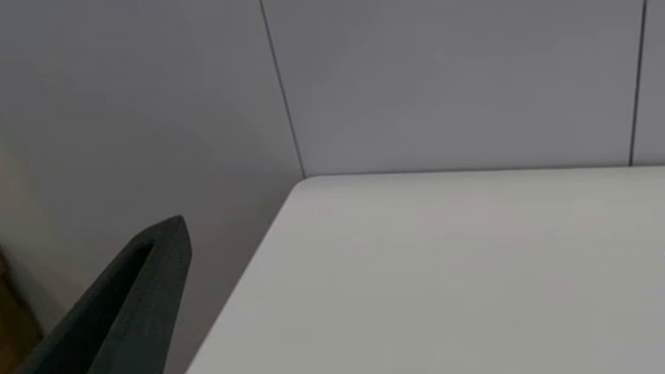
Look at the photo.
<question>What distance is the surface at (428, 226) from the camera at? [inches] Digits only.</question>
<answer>26.8</answer>
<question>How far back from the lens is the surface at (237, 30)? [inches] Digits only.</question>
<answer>29.6</answer>
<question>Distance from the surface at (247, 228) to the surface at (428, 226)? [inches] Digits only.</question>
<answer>12.5</answer>
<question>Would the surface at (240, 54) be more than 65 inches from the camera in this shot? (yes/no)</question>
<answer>no</answer>
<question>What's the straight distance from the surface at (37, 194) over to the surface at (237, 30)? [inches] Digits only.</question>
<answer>17.2</answer>
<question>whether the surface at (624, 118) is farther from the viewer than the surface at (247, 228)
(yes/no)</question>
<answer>no</answer>
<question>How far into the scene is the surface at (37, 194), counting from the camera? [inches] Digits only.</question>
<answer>38.5</answer>
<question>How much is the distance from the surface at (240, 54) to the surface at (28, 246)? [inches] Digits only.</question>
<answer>23.2</answer>
